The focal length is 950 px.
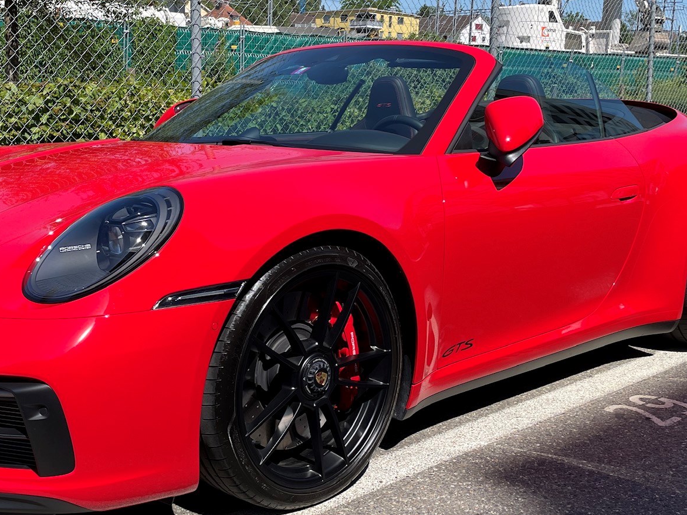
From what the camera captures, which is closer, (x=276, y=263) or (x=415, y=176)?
(x=276, y=263)

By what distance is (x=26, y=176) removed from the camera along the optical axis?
2701mm

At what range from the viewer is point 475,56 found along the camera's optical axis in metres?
3.22

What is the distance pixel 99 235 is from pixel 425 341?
101 cm

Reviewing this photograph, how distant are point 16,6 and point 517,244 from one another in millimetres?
3870

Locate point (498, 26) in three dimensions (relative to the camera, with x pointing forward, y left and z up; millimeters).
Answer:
(8029, -1290, 1938)

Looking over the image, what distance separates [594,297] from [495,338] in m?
0.59

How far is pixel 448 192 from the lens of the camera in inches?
108

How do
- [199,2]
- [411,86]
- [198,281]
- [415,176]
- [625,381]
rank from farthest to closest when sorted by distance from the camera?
[199,2]
[625,381]
[411,86]
[415,176]
[198,281]

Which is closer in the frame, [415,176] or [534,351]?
[415,176]

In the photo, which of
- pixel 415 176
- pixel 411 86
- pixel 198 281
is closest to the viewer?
pixel 198 281

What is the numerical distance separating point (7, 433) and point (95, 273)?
38 cm

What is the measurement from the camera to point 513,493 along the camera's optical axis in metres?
2.64

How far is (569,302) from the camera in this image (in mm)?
3295

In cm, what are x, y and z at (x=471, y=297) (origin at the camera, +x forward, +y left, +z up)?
(284, -38, -12)

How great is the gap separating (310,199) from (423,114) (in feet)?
2.61

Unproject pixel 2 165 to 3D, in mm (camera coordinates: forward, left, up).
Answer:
(2968, 1093, 295)

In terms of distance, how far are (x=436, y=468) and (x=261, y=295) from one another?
92 cm

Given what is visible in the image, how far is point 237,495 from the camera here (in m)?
2.29

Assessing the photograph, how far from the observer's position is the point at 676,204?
3746 mm

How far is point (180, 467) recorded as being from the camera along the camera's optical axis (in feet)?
6.96

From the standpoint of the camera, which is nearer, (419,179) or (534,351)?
(419,179)

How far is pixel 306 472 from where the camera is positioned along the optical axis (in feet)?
8.04
